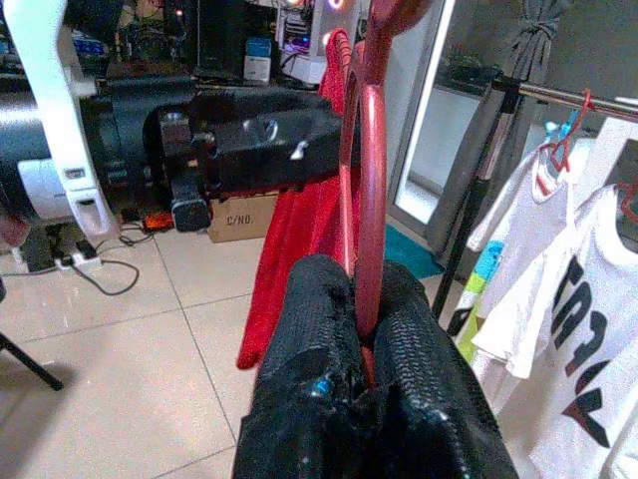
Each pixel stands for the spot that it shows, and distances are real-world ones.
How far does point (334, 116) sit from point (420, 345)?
0.374 feet

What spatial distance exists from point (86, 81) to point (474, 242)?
32.17 inches

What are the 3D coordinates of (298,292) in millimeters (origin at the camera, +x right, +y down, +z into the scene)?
(-4, 11, 75)

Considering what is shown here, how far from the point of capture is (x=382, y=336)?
0.07m

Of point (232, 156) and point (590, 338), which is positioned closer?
point (232, 156)

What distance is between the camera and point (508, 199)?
2.605 feet

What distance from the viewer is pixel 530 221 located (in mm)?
658

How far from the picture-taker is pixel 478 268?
2.684 ft

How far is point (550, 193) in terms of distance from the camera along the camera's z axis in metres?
0.62

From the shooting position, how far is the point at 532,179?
28.06 inches

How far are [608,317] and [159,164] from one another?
1.985 feet

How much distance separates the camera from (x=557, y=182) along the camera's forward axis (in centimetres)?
60.7

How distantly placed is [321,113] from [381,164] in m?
0.10

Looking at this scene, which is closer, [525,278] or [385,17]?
[385,17]

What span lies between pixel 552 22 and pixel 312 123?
1347 millimetres

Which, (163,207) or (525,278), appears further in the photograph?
(525,278)

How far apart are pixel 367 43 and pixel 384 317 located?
4.6 cm

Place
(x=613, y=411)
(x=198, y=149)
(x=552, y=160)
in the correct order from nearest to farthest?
(x=198, y=149) → (x=613, y=411) → (x=552, y=160)

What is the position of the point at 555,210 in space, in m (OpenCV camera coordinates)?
(0.337, -0.035, 0.569)

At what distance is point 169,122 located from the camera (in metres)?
0.14

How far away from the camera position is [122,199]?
0.14 m

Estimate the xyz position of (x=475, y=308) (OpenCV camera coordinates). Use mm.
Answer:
(314, 149, 806)

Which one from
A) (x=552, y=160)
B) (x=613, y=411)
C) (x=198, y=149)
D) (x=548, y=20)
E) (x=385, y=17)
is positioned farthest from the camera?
(x=548, y=20)
